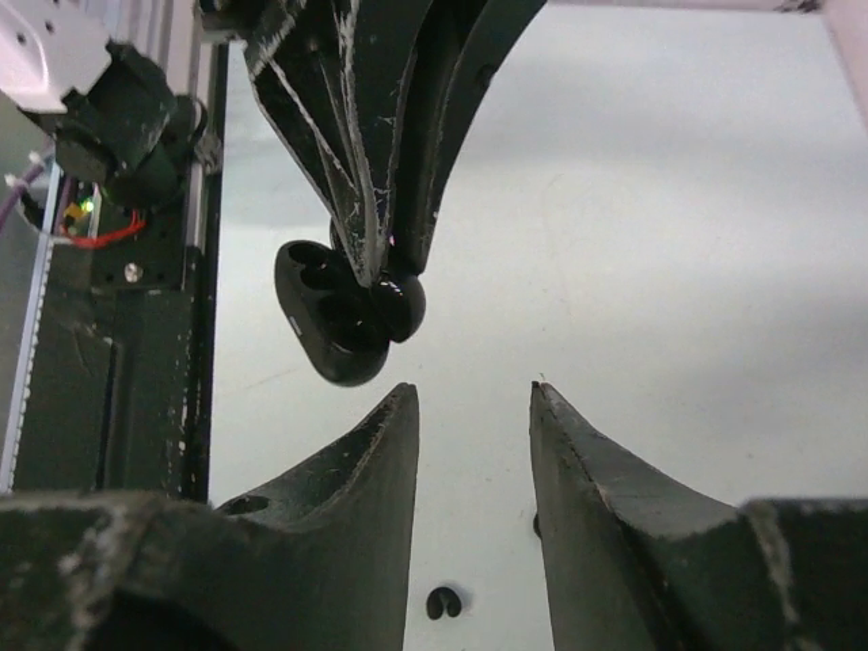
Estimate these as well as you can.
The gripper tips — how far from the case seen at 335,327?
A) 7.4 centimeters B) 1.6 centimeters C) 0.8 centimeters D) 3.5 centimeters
A)
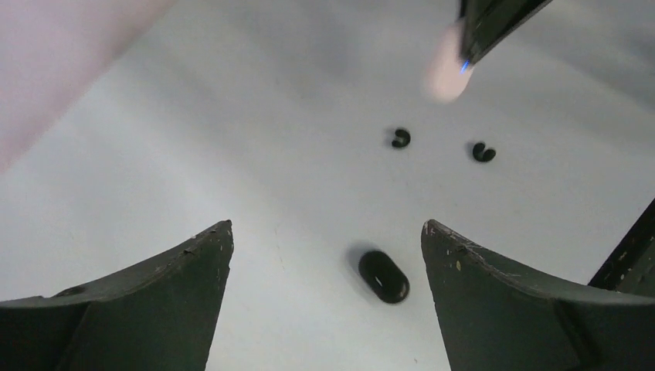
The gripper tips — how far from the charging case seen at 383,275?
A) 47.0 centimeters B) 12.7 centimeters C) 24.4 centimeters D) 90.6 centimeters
C)
